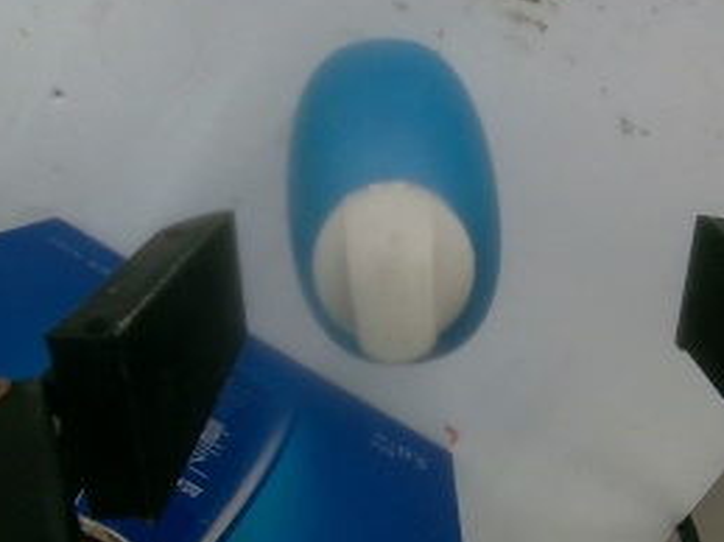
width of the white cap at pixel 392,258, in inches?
1.2 in

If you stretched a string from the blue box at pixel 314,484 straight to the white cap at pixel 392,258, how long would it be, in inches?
6.5 in

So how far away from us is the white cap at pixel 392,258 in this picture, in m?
0.114 m

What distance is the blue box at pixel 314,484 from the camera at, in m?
0.244 m

